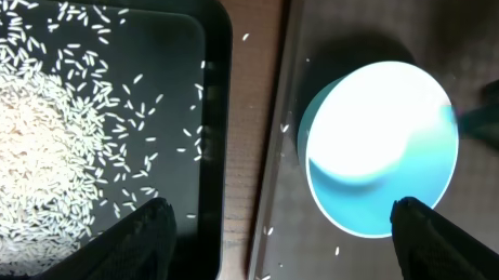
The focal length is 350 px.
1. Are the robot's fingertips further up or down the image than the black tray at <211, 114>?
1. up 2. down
2
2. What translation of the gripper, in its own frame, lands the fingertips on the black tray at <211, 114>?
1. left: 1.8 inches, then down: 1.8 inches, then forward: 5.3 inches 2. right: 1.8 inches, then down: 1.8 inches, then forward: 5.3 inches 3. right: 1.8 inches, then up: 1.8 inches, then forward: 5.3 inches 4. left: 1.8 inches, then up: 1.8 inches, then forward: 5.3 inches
1
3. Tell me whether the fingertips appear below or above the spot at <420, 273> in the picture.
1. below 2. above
2
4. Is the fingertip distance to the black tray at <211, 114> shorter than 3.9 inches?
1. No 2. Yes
1
